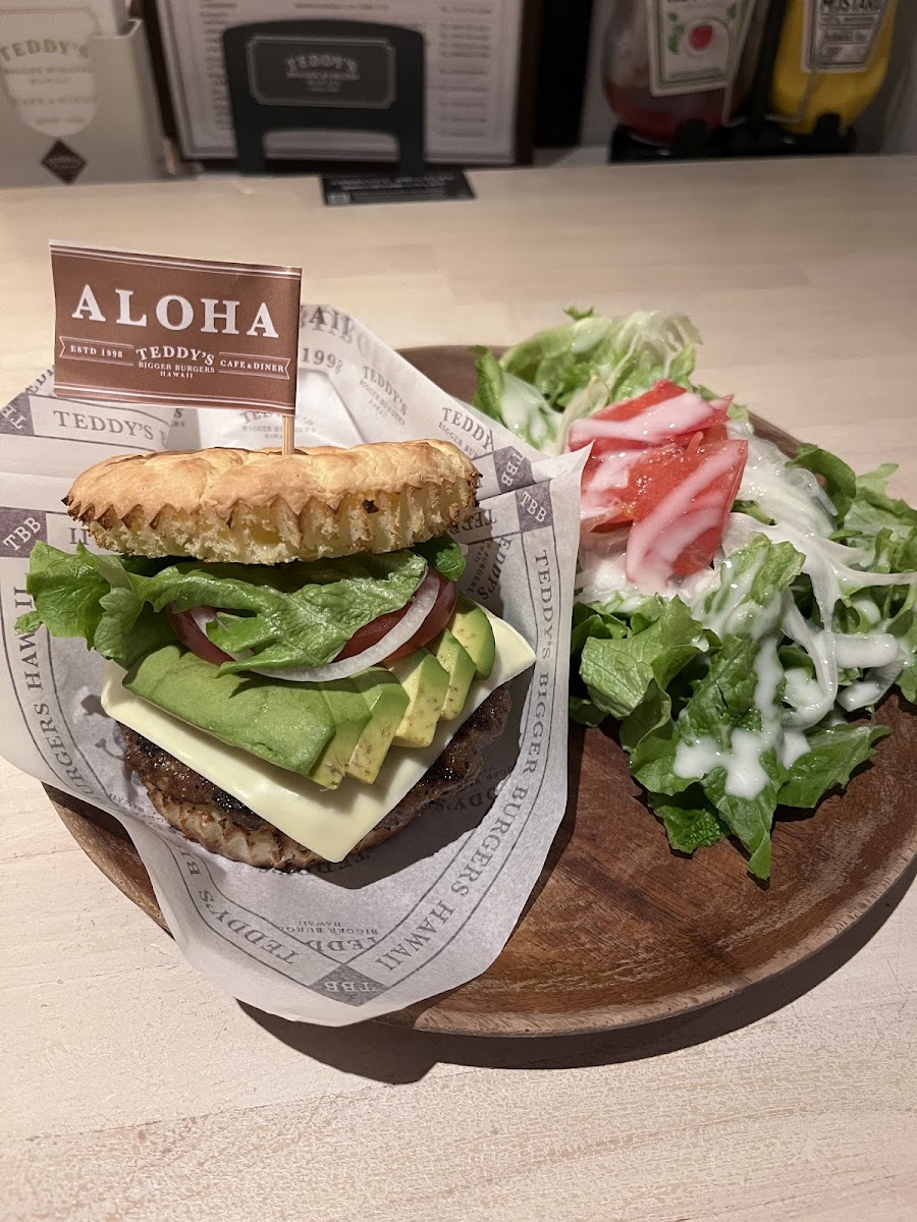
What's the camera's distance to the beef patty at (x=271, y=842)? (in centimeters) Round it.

33 cm

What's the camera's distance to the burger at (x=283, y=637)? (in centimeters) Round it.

31 cm

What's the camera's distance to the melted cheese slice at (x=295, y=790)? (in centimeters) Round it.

32 cm

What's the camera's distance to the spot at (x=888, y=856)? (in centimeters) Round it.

33 cm

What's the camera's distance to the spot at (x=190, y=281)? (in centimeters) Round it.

33 cm

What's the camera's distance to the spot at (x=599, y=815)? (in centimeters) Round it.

36 cm

